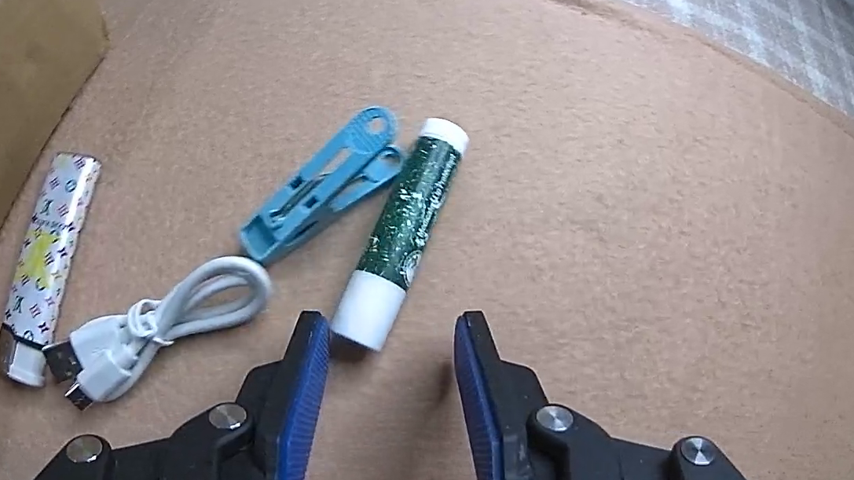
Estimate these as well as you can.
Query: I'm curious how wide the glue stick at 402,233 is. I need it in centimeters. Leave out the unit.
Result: 1.5
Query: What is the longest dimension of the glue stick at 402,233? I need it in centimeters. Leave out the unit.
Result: 7.6
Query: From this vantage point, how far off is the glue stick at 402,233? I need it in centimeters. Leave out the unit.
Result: 13.2
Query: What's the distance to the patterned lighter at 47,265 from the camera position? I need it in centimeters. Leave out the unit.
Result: 13.1
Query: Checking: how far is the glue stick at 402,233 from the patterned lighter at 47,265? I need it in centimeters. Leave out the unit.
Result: 11.8
